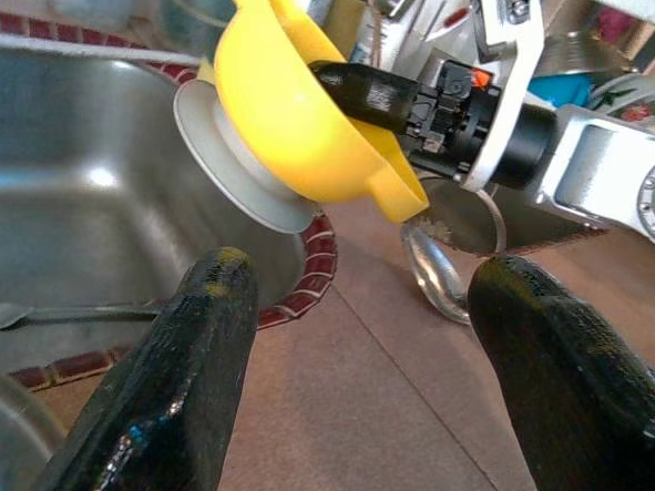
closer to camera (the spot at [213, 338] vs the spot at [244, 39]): spot at [213, 338]
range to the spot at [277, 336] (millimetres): 203
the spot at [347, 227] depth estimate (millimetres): 300
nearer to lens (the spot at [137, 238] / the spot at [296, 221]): spot at [296, 221]
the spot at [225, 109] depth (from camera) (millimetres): 210
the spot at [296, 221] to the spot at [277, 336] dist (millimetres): 62
